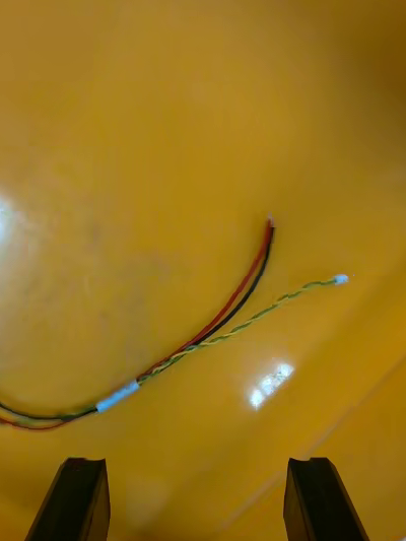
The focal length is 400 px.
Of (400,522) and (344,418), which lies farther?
(344,418)

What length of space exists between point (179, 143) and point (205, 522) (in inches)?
8.37

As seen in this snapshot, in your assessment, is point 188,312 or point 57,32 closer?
point 57,32

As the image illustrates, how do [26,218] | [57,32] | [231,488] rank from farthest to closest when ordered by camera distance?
[231,488]
[26,218]
[57,32]

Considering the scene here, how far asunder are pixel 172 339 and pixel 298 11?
0.14 meters

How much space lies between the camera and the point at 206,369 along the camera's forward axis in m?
0.19

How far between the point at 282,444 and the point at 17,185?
0.594 ft

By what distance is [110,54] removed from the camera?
0.465ft

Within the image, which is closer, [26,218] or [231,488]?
[26,218]

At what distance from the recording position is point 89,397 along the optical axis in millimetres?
195

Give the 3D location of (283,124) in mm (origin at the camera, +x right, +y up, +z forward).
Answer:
(31, 56, 154)

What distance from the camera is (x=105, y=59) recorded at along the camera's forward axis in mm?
142

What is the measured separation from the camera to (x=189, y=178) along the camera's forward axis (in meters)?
0.16

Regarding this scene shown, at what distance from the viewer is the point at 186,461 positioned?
214 mm

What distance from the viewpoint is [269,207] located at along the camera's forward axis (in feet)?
0.54

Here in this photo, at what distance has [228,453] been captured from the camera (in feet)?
0.70

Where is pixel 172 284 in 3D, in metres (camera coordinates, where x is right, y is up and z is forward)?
(-0.014, -0.006, 0.176)

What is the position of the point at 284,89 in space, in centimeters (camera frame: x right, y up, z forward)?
(3.0, 6.7, 15.0)

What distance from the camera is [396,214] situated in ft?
0.56

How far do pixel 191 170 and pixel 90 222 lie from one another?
4.6 cm

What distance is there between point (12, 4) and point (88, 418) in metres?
0.18

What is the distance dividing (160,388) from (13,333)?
2.88 inches

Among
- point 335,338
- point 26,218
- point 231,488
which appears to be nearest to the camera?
point 26,218
